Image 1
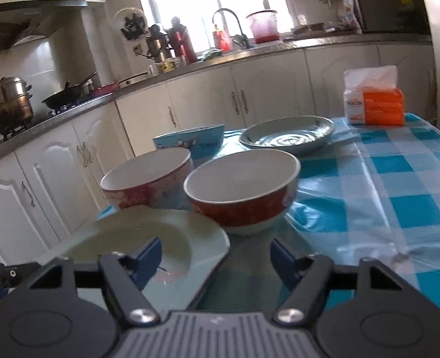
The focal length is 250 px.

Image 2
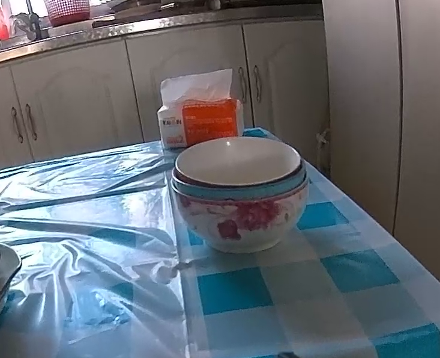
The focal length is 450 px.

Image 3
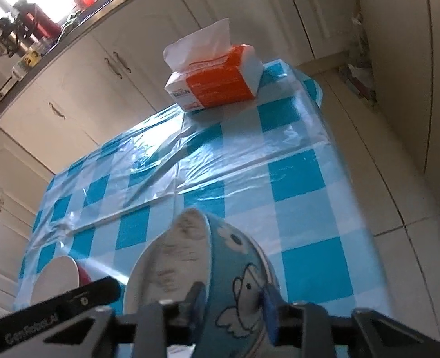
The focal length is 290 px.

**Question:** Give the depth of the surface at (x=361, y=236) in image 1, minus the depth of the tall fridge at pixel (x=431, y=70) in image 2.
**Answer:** -52 cm

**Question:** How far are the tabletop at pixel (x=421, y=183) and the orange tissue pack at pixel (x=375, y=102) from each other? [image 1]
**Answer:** 23 cm

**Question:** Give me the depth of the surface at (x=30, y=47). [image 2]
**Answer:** 127 cm

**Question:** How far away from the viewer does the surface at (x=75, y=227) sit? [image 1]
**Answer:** 109 cm

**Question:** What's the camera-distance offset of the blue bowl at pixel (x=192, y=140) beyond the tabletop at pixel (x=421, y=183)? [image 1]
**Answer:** 12 cm

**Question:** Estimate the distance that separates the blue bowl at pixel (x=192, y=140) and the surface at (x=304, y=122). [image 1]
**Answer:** 22 cm

